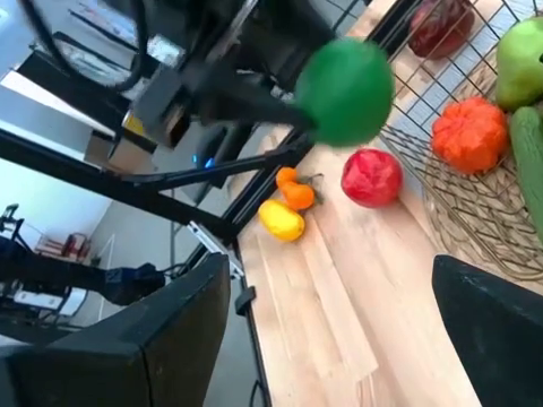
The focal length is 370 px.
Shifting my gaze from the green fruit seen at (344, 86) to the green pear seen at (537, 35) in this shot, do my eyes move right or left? right
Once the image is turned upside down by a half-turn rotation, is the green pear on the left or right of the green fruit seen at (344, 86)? left
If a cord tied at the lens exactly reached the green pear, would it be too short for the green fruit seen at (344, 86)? no
